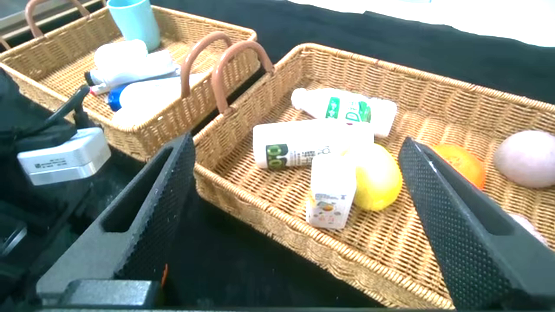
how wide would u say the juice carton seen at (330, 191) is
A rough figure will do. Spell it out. Four centimetres.
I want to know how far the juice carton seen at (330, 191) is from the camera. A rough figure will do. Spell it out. Twenty-seven centimetres.
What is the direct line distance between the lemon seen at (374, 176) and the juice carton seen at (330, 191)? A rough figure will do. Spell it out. Six centimetres.
